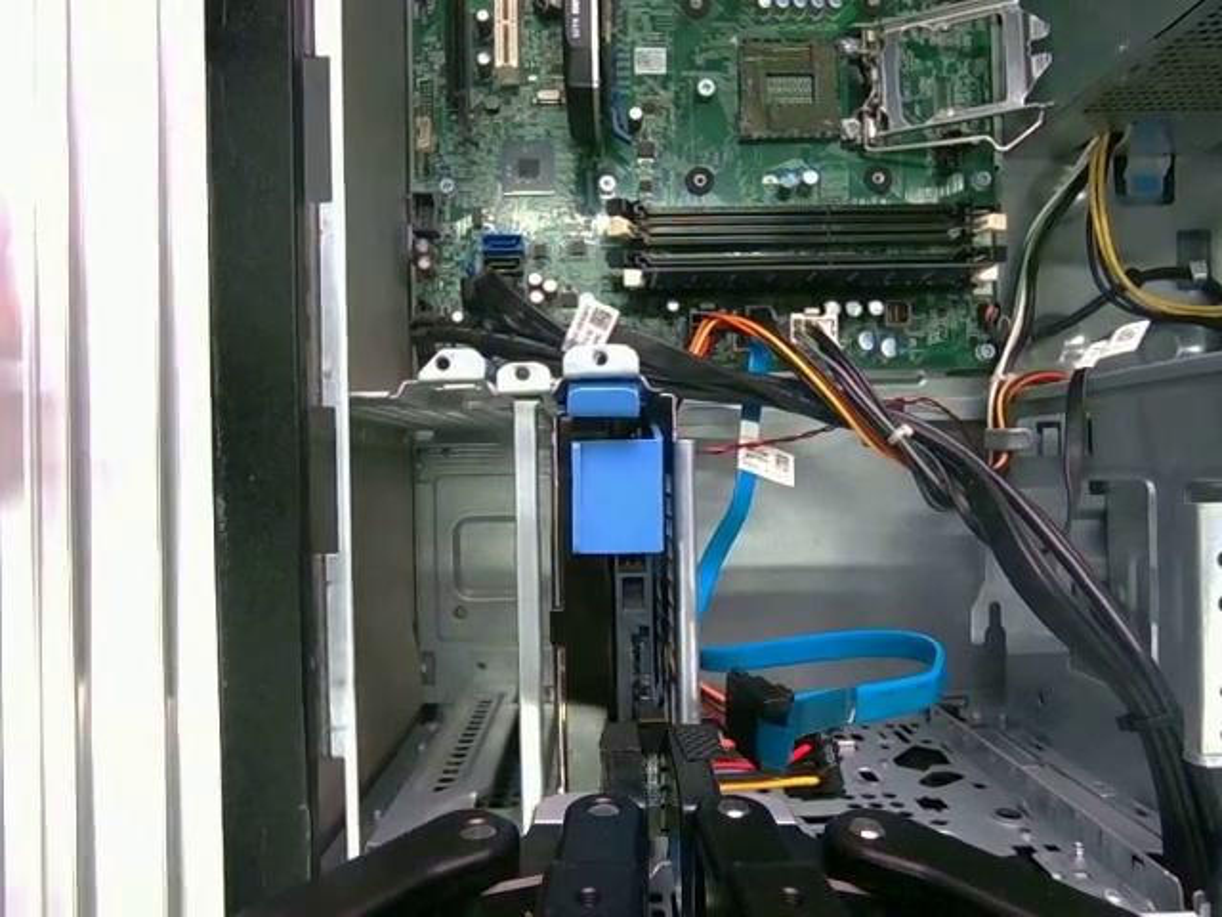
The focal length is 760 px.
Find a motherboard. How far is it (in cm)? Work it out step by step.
Pixel: (655, 157)
Edges: (413, 185), (995, 185)
Apparent size = 995 - 413 = 582 px
Physical size ≈ 24.6 cm
Distance from the camera = focal length × physical size / apparent size = 760 × 24.6 / 582 = 32.1 cm
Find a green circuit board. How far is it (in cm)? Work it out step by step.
Pixel: (739, 86)
Edges: (413, 185), (995, 185)
Apparent size = 995 - 413 = 582 px
Physical size ≈ 24.6 cm
Distance from the camera = focal length × physical size / apparent size = 760 × 24.6 / 582 = 32.1 cm
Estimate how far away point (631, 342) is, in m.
0.249
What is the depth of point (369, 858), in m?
0.101
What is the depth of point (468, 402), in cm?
20.9
